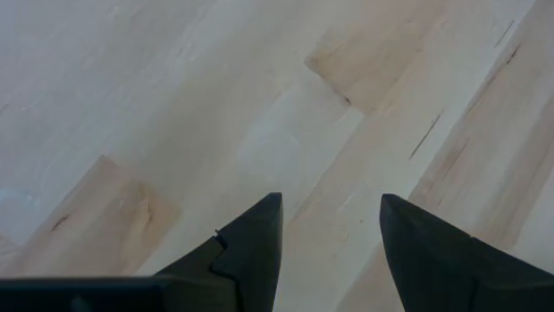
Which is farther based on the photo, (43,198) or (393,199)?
(43,198)

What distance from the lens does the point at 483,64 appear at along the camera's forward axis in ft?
0.622

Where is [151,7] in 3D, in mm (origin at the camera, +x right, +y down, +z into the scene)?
(-57, -68, 159)

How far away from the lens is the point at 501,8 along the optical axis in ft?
0.632

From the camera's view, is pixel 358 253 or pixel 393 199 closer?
pixel 393 199

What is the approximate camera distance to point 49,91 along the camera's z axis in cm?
15.1

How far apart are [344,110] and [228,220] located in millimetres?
80

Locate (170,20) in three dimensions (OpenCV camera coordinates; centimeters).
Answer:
(-4.9, -6.3, 16.0)

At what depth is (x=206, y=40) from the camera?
6.41 inches

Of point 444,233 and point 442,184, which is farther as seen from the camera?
point 442,184

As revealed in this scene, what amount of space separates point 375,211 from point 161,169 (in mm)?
108

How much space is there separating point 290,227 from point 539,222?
15.5 cm

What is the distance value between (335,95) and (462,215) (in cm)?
10.0

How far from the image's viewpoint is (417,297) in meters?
0.079

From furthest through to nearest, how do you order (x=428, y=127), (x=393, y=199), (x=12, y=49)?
(x=428, y=127) > (x=12, y=49) > (x=393, y=199)

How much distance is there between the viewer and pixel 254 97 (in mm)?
166

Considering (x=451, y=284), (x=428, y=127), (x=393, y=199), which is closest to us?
(x=451, y=284)

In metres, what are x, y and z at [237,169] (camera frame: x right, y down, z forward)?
(-0.018, 0.006, 0.165)

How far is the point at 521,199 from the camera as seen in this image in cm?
19.2

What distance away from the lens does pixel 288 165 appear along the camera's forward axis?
16.9 cm

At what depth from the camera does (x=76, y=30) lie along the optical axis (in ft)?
0.502

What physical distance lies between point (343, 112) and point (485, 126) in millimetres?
88

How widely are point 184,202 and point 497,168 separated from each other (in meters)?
0.175
